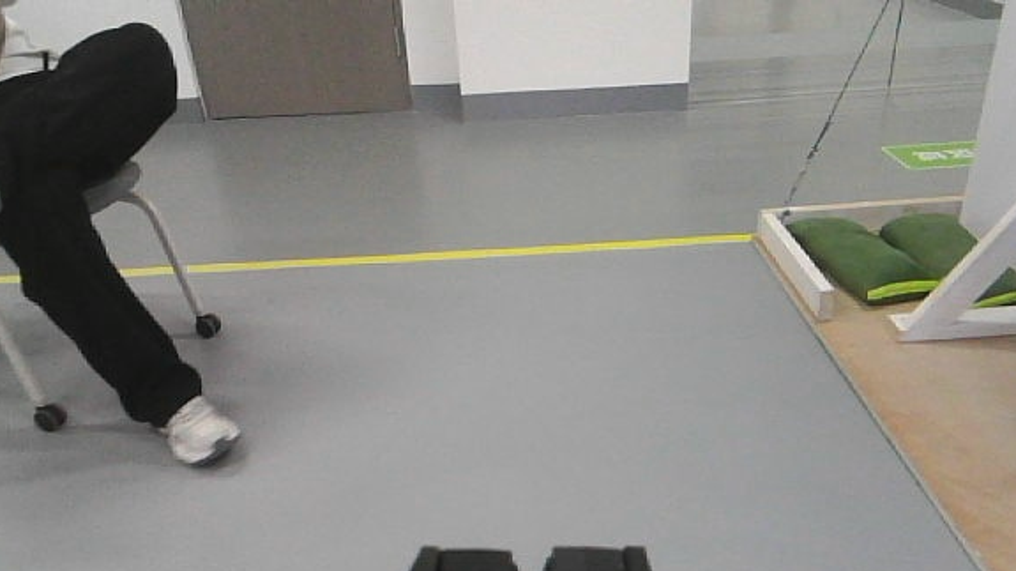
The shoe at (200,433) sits 1.69 m from the camera.
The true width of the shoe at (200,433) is 0.11 m.
